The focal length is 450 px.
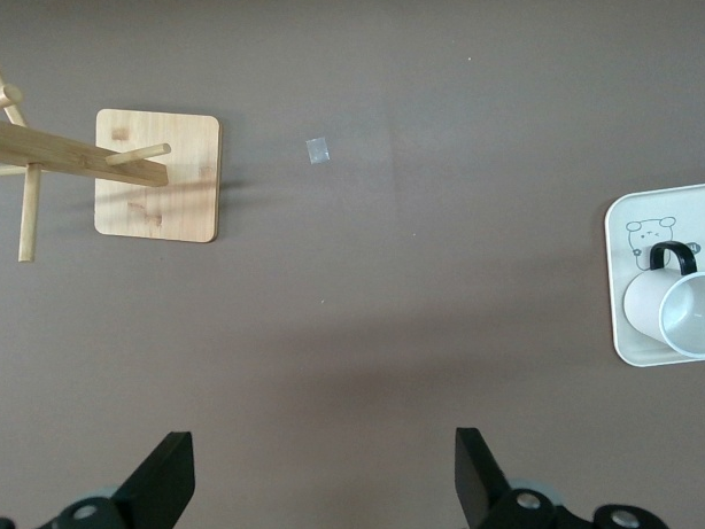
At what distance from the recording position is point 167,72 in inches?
22.32

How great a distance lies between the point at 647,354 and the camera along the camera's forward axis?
1.821ft

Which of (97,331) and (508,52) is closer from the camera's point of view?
(508,52)

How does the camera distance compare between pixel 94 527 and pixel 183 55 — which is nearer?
pixel 94 527

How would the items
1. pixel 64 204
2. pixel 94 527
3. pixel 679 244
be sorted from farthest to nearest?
pixel 64 204 → pixel 679 244 → pixel 94 527

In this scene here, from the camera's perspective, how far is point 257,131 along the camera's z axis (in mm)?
566

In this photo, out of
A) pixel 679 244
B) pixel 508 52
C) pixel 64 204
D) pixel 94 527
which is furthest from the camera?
pixel 64 204

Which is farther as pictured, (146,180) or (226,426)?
(226,426)

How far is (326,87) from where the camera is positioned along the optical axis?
557 millimetres

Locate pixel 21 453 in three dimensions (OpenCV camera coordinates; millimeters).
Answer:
(-467, 267, 620)

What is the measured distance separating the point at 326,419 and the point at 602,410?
361 millimetres

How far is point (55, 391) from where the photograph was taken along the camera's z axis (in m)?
0.611

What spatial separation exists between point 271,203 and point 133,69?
245mm

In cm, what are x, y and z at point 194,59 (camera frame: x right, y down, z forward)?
(-19.9, -25.9, 56.3)

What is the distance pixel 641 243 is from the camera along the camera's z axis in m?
0.550

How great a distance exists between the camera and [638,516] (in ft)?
0.304

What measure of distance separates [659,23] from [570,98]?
131mm

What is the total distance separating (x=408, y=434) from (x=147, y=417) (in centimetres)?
35.7

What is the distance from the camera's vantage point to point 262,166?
57.0cm

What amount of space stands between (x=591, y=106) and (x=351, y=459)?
54.5 centimetres

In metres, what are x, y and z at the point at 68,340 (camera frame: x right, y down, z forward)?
(-0.388, 0.104, 0.604)

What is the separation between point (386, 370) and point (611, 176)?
0.372 metres

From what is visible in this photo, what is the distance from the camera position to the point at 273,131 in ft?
1.854
